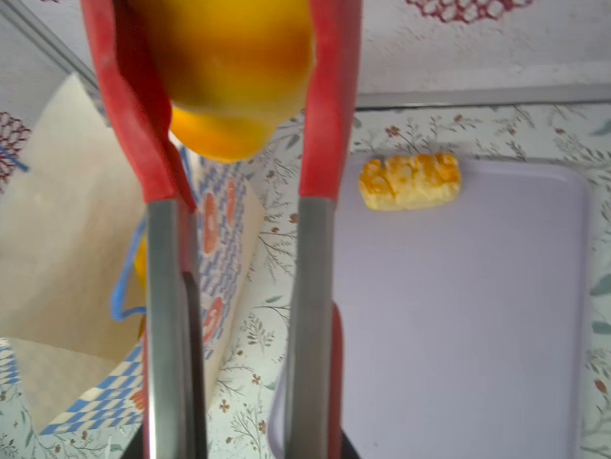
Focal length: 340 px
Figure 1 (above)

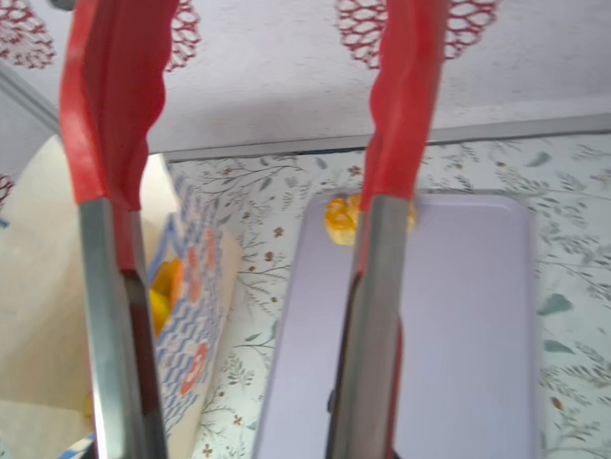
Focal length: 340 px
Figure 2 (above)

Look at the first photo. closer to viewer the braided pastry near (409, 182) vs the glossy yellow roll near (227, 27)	the glossy yellow roll
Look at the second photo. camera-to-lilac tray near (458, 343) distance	16 in
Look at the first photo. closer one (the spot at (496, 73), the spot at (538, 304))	the spot at (538, 304)
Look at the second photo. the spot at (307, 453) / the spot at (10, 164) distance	30 in
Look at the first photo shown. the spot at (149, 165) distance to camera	3 in
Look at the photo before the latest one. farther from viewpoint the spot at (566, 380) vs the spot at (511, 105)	the spot at (511, 105)
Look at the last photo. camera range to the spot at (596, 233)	17 in
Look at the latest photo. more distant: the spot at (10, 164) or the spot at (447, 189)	the spot at (10, 164)
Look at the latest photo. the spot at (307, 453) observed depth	16 in
